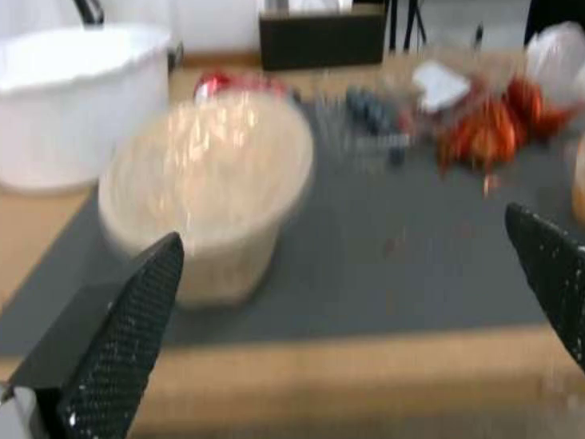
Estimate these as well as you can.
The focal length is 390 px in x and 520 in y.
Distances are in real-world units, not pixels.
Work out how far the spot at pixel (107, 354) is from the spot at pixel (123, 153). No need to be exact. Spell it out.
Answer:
twenty-three centimetres
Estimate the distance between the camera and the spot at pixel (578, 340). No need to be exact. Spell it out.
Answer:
eight centimetres
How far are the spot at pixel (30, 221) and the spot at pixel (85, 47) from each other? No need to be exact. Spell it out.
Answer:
twenty-three centimetres
